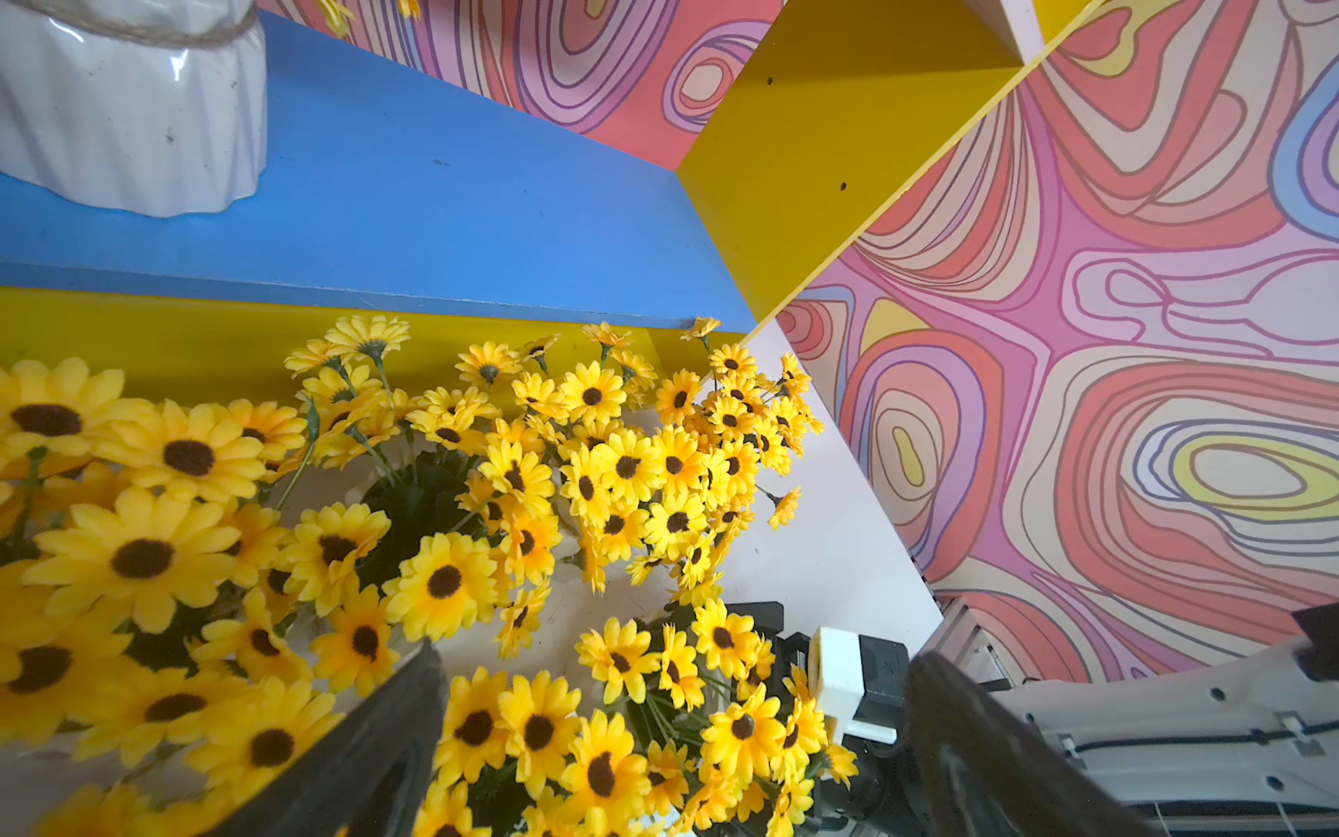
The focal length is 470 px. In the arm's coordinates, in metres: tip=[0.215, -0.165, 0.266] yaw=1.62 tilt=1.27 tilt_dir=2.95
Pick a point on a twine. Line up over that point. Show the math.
Twine: pixel (146, 36)
Spot straight below the gripper: (476, 750)
Gap right in the picture ≈ -0.174 m
Gap up in the picture ≈ 0.156 m
Picture right, in the arm's axes = (cos(yaw), sin(yaw)) = (cos(1.62), sin(1.62)) = (-0.049, 0.999)
Picture up, in the arm's axes = (-sin(yaw), cos(yaw)) = (-0.999, -0.049)
Move = gap right × picture right + gap up × picture up = -0.174 × (-0.049, 0.999) + 0.156 × (-0.999, -0.049) = (-0.147, -0.181) m
Target = tip + move = (0.215, -0.165) + (-0.147, -0.181) = (0.068, -0.346) m
Length of the move = √((-0.147)² + (-0.181)²) = 0.233 m
Lined up already (within 0.02 m)? 0.233 ≥ 0.02, so no
